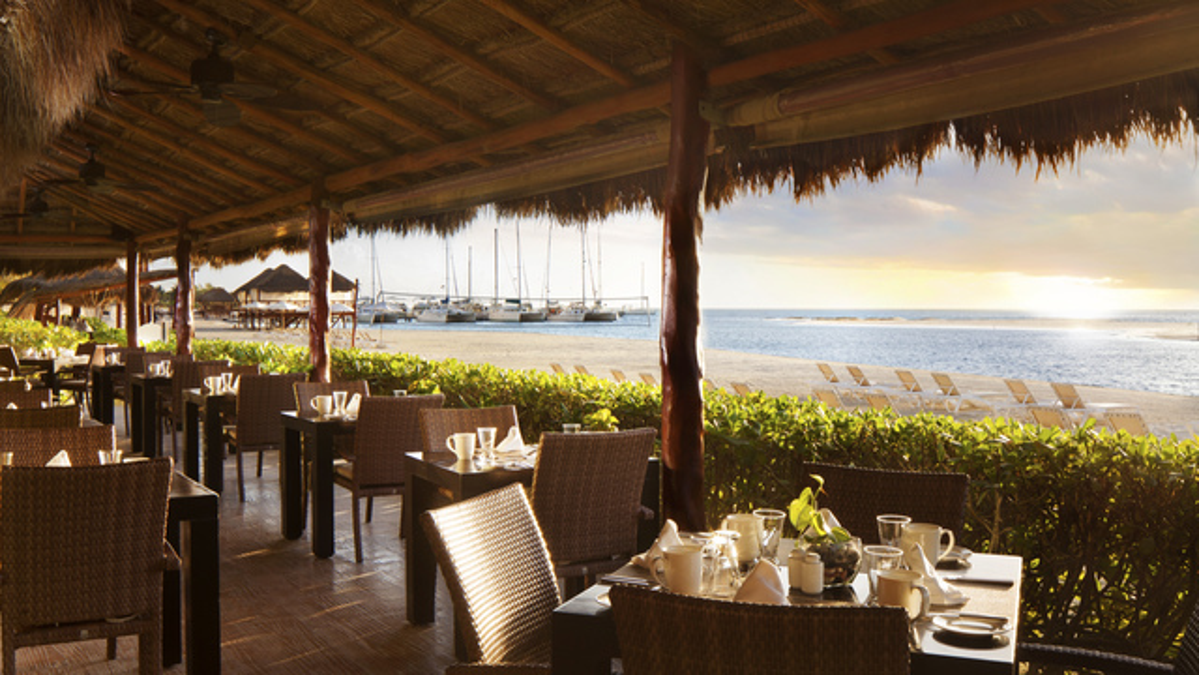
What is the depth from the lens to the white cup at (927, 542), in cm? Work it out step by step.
Edges: (902, 527), (950, 552)
True size parallel to the image plane ≈ 12.7 cm
Apparent size = sqrt((950 - 902)^2 + (552 - 527)^2) = 54 px
Focal length ≈ 900 px
Depth = focal length * true size / apparent size = 900 * 12.7 / 54 = 211.7 cm
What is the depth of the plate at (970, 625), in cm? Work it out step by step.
Edges: (931, 622), (1009, 628)
True size parallel to the image plane ≈ 15.1 cm
Apparent size = sqrt((1009 - 931)^2 + (628 - 622)^2) = 78 px
Depth = focal length * true size / apparent size = 900 * 15.1 / 78 = 174.2 cm
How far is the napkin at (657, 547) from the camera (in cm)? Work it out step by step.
Edges: (675, 521), (637, 565)
True size parallel to the image plane ≈ 13.6 cm
Apparent size = sqrt((675 - 637)^2 + (565 - 521)^2) = 58 px
Depth = focal length * true size / apparent size = 900 * 13.6 / 58 = 211.0 cm
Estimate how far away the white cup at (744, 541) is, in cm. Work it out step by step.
Edges: (728, 514), (752, 568)
True size parallel to the image plane ≈ 14.0 cm
Apparent size = sqrt((752 - 728)^2 + (568 - 514)^2) = 59 px
Depth = focal length * true size / apparent size = 900 * 14.0 / 59 = 213.6 cm
